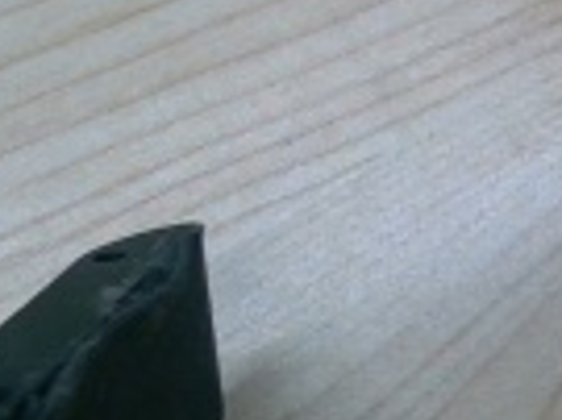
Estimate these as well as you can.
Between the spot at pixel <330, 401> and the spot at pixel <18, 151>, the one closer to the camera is the spot at pixel <330, 401>.
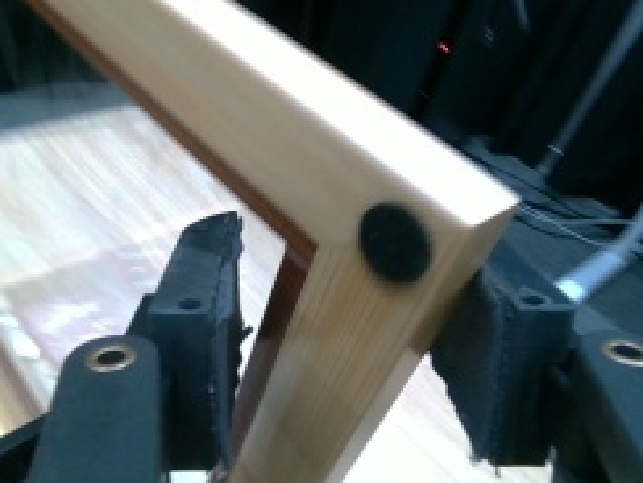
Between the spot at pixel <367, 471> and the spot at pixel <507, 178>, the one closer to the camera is the spot at pixel <367, 471>.
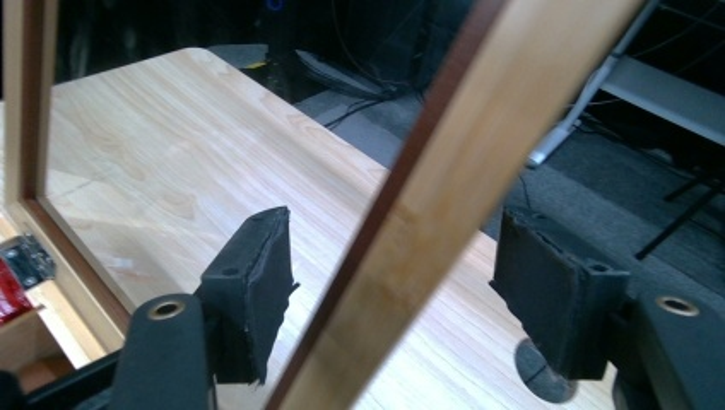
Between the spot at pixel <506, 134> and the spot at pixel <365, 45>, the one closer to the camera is the spot at pixel <506, 134>.
